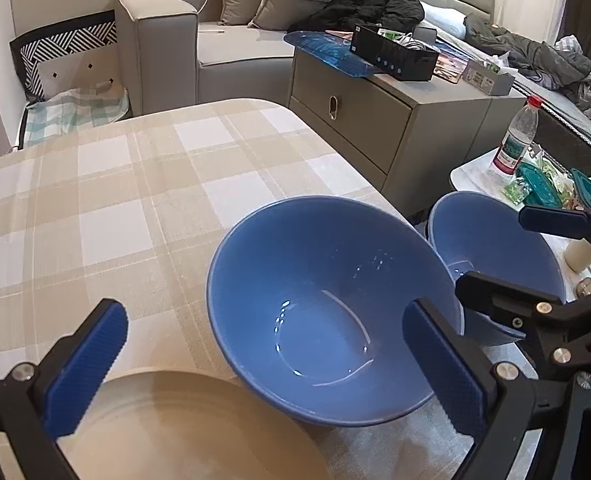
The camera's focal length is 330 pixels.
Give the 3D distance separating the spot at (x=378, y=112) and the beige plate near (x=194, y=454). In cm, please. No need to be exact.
67 centimetres

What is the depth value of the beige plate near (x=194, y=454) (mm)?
190 millimetres

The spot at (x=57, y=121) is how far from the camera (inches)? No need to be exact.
41 inches

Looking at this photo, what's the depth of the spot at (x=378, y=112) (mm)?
644 millimetres

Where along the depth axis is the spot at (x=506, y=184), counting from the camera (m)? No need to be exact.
0.67 metres

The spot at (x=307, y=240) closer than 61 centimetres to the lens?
yes

